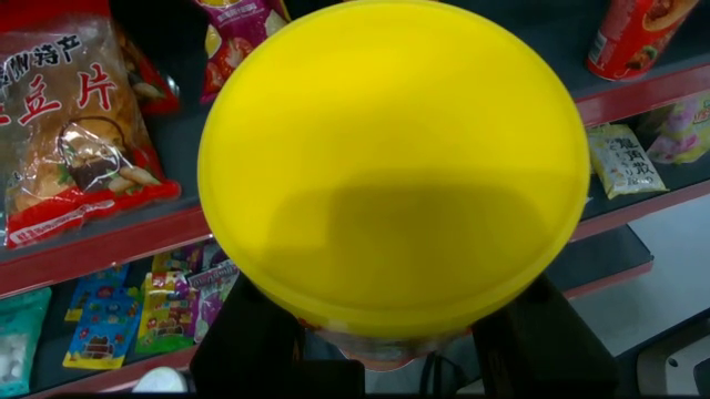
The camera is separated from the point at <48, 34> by 364mm.
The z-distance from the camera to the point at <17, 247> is 361mm.
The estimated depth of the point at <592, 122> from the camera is 402mm.
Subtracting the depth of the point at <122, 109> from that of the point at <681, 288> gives 823mm.
